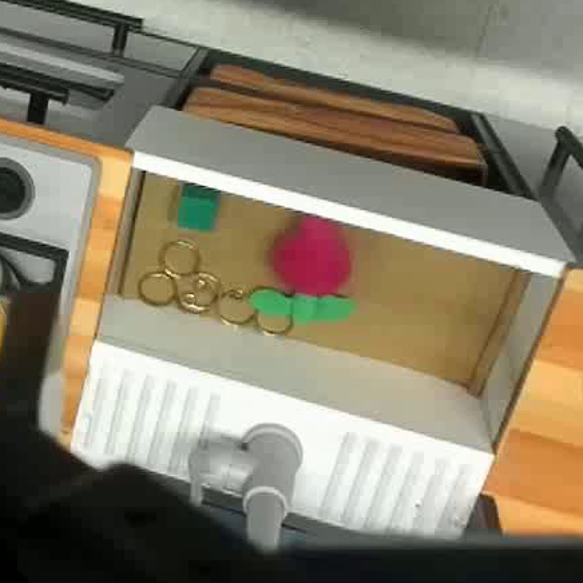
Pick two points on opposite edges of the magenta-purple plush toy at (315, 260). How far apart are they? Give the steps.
Physical span ≈ 6.6 cm
Endpoints: (287, 233), (343, 286)
Apparent span = √((343 − 287)² + (286 − 233)²) = 77 px
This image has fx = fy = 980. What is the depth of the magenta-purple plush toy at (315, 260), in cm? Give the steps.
Distance = focal length × physical span ÷ apparent span = 980 × 6.6 ÷ 77 = 84.0 cm
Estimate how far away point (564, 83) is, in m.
1.247
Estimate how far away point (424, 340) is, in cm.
84.2
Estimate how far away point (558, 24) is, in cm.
122.5
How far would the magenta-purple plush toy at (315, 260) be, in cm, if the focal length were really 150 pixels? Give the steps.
Distance = focal length × physical span ÷ apparent span = 150 × 6.6 ÷ 77 = 12.9 cm
